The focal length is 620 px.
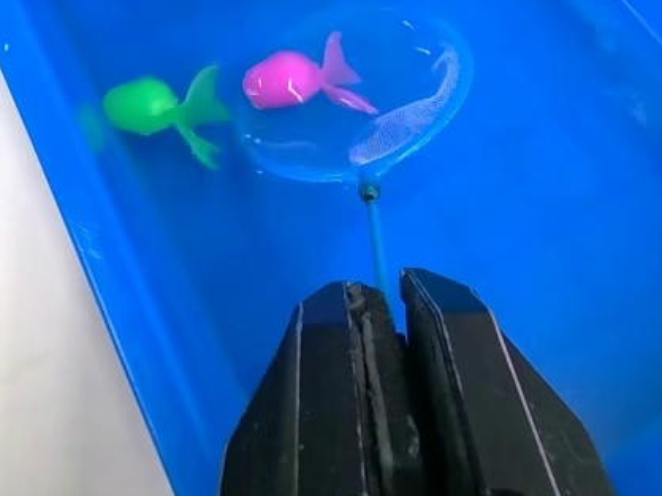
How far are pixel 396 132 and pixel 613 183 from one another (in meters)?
0.067

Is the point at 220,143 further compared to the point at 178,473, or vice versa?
the point at 220,143

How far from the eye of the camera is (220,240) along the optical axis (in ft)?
0.574

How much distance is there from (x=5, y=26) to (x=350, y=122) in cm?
9.1

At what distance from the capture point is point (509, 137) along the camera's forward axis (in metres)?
0.186

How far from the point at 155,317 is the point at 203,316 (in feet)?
0.170

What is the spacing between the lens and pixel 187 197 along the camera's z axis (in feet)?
0.589

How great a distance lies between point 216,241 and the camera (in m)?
0.175

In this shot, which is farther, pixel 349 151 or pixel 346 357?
pixel 349 151

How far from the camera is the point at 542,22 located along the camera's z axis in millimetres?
201

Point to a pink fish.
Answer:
(296, 75)

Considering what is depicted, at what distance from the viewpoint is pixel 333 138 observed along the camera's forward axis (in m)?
0.181

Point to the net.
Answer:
(352,99)

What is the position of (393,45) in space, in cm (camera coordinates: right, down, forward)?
(2.0, -6.4, 19.5)

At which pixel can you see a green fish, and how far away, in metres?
(160, 108), 0.179 metres

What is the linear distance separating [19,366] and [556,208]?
0.516 feet

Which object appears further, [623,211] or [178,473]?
[623,211]

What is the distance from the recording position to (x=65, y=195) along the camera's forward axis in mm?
129

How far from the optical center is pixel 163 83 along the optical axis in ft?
0.601

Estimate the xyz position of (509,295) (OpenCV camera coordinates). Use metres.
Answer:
(0.049, 0.013, 0.171)
